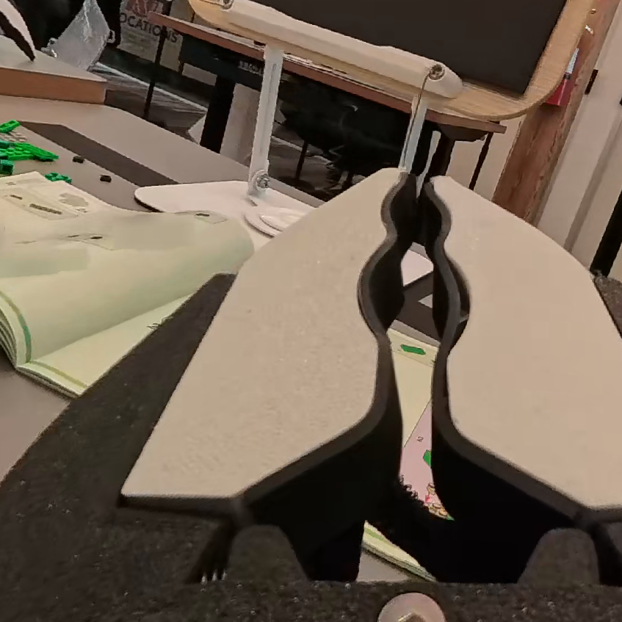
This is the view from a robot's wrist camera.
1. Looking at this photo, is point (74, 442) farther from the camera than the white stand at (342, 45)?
No
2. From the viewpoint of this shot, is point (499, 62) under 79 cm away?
Yes
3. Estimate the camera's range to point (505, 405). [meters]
Approx. 0.073 m
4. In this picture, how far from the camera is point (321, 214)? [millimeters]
Approx. 110 mm
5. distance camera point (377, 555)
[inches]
Approx. 8.7 in
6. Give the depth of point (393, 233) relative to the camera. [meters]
Approx. 0.104 m
